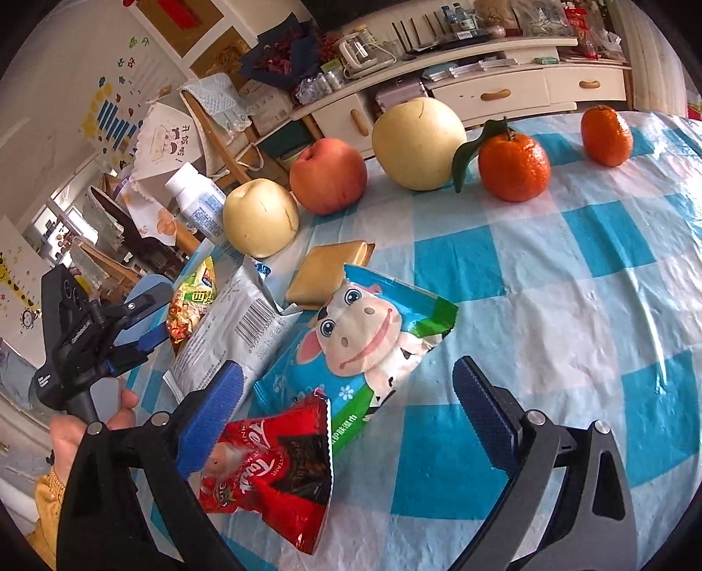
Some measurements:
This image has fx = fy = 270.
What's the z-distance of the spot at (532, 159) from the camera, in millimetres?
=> About 131mm
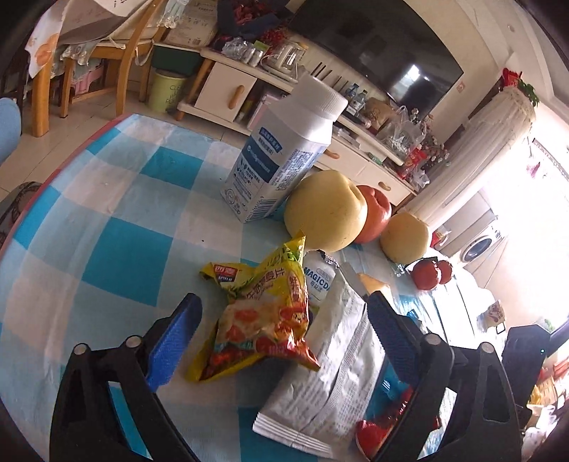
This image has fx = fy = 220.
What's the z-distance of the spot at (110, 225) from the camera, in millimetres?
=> About 124mm
